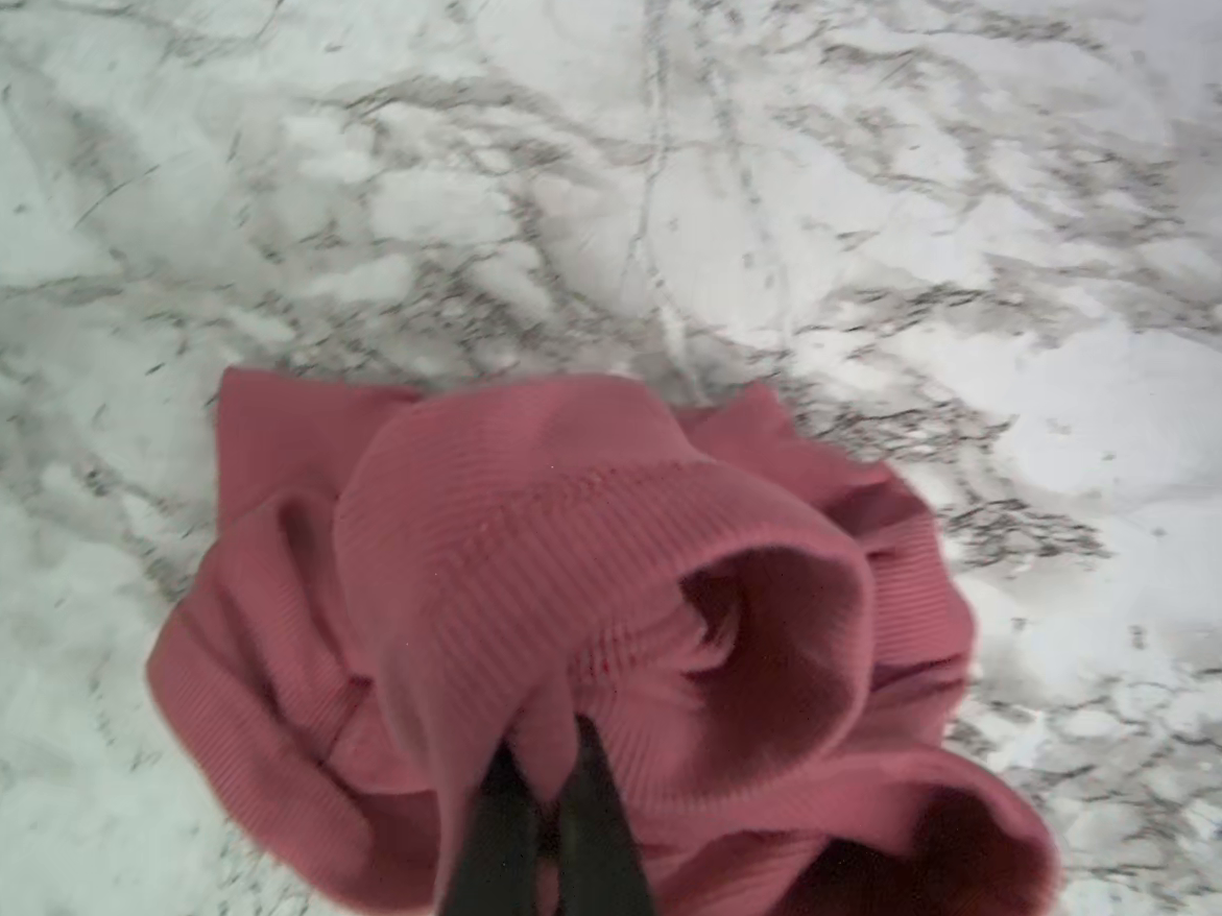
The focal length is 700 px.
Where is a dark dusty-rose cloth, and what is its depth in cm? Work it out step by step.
Location: (319, 683)
Opposite edges: (149, 663), (965, 677)
Size in the image = sqrt((965 - 149)**2 + (677 - 663)**2) = 816 px
Actual size ~ 24.9 cm
Depth = focal length * actual size / size in the image = 700 * 24.9 / 816 = 21.4 cm
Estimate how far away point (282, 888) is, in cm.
20.4
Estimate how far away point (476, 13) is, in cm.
31.9
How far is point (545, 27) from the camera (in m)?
0.322
